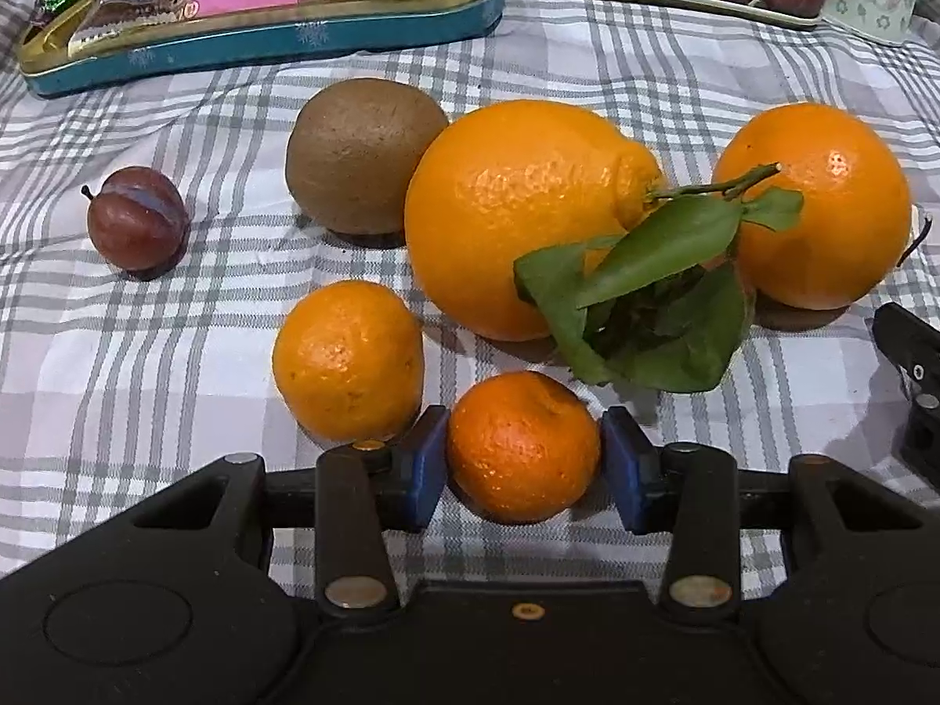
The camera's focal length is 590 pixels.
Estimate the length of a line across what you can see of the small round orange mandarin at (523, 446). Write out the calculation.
Actual span: about 3.7 cm
Edges: (521, 371), (526, 523)
Span in the image = sqrt((526 - 521)^2 + (523 - 371)^2) = 152 px
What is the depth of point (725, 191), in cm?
13.2
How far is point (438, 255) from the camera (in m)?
0.147
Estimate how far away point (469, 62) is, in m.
0.255
